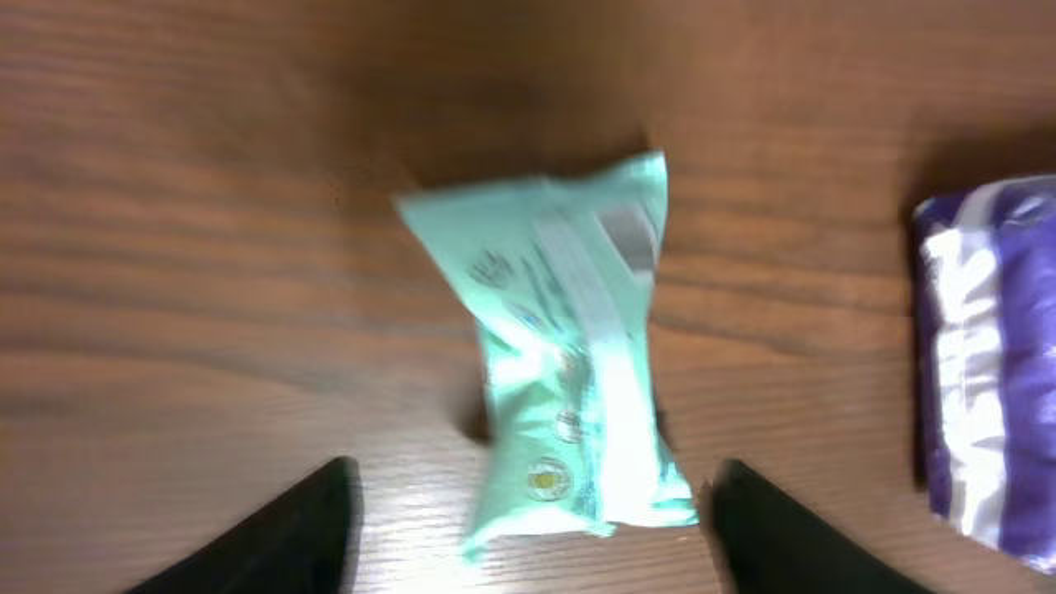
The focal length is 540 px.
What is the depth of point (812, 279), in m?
0.206
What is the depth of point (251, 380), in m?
0.170
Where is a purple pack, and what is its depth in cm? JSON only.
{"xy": [987, 225], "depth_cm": 18.1}
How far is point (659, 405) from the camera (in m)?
0.199
